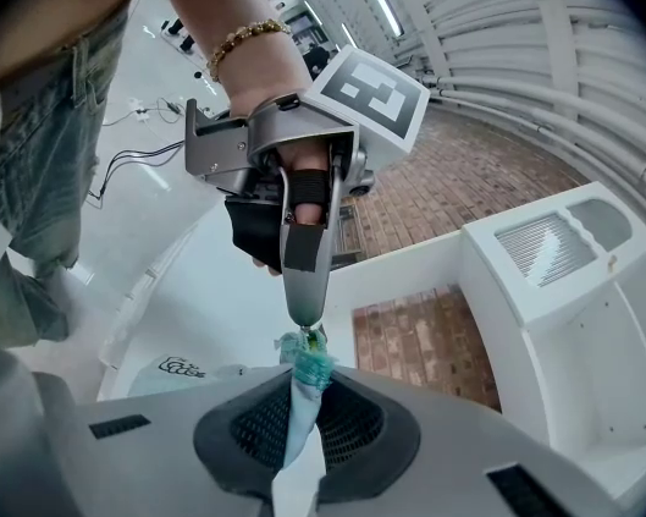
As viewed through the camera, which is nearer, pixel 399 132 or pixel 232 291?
pixel 399 132

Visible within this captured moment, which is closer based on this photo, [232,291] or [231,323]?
[231,323]

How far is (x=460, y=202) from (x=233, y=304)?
1.159 meters

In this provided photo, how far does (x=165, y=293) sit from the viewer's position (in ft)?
0.699

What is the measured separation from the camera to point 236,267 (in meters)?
0.360

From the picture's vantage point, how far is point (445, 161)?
116.0 cm

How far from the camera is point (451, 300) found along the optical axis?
2.004 ft

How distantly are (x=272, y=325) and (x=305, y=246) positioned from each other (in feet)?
1.114

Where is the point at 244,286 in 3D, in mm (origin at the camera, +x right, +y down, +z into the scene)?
(-164, 58, 363)

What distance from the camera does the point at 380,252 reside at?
3.081 ft

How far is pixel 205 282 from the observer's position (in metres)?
0.283

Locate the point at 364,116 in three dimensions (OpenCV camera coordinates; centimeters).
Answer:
(2.7, -9.0, 10.1)

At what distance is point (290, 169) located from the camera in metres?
0.117

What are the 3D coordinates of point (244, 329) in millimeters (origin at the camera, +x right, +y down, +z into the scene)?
(-151, 136, 321)

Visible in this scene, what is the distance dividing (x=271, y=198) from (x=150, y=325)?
23.4 cm

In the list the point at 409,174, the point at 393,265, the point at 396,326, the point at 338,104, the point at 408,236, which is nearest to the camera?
the point at 338,104

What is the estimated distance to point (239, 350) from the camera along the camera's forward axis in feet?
0.958

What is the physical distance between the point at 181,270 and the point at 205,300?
0.064 m

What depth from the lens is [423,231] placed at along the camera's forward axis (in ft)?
2.904

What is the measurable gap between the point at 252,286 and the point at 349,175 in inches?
13.30

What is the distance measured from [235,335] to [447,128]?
2.370m

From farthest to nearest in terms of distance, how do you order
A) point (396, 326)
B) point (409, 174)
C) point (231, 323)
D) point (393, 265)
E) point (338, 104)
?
point (409, 174) → point (396, 326) → point (393, 265) → point (231, 323) → point (338, 104)

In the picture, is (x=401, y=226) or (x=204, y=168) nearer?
(x=204, y=168)
